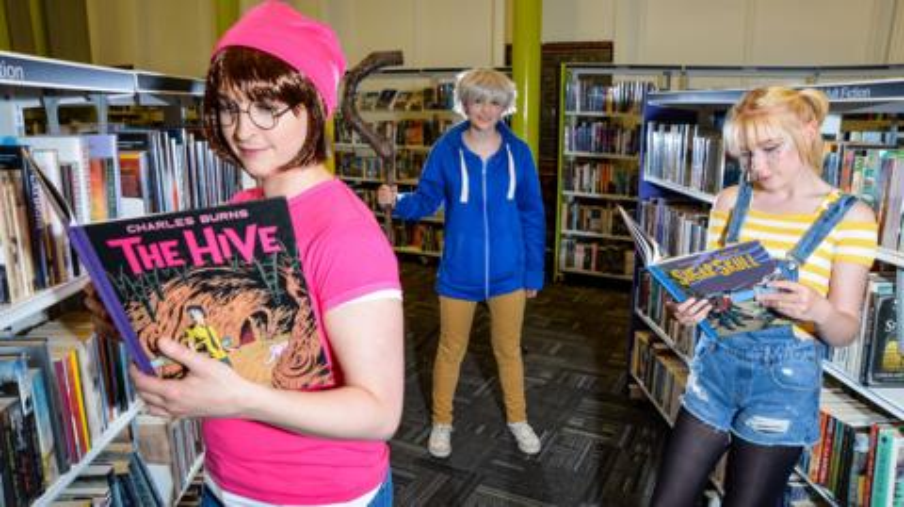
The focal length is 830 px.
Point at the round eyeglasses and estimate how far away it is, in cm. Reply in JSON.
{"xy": [253, 112], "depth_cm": 148.3}
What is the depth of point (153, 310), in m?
1.385
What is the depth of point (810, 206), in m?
2.104
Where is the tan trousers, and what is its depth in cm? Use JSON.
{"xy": [501, 351], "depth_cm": 342.7}
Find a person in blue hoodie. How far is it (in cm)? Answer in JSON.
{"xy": [483, 242], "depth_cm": 326.7}
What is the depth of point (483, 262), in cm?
326.1
